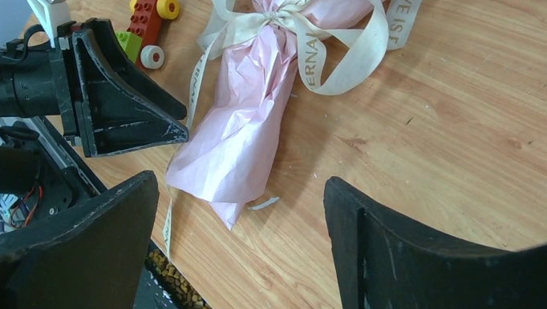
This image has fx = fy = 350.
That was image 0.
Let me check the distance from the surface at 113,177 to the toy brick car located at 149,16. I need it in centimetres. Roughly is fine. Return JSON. {"result_cm": 20}
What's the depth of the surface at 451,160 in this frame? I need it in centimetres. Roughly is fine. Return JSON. {"result_cm": 27}
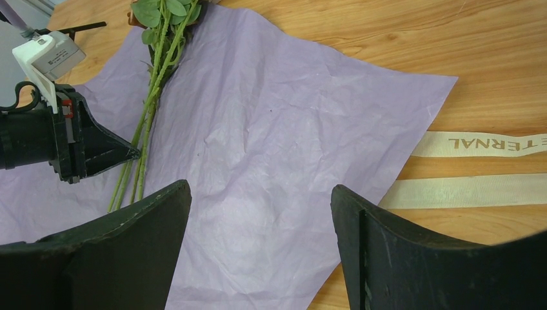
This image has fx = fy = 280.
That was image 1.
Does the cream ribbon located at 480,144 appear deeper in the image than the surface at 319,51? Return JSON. {"result": false}
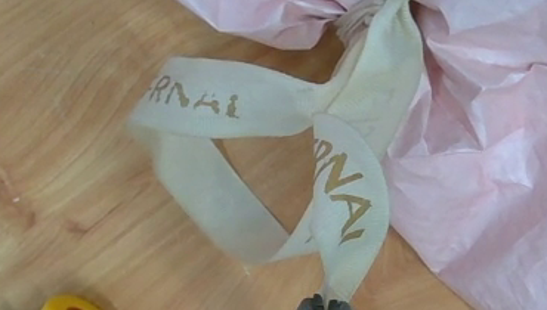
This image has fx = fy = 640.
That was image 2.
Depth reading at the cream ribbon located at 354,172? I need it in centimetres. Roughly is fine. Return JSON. {"result_cm": 13}
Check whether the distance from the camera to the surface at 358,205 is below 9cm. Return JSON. {"result": false}
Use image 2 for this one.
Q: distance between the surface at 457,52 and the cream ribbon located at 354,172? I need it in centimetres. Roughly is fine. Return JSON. {"result_cm": 7}
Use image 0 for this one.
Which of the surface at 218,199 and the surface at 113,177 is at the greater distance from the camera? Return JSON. {"result": "surface at 113,177"}
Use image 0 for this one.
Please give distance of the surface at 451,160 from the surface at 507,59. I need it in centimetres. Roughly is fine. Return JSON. {"result_cm": 9}
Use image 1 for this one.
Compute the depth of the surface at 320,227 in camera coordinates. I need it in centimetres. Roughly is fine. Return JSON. {"result_cm": 25}
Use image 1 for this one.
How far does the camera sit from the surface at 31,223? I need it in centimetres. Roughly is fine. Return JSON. {"result_cm": 40}
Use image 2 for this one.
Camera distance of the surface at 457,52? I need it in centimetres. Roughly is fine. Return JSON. {"result_cm": 18}
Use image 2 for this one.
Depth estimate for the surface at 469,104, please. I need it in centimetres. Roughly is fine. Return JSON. {"result_cm": 19}
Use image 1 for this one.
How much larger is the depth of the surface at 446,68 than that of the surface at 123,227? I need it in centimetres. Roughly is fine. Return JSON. {"result_cm": 17}
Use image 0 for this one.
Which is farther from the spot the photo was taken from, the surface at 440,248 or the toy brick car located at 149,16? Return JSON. {"result": "toy brick car located at 149,16"}
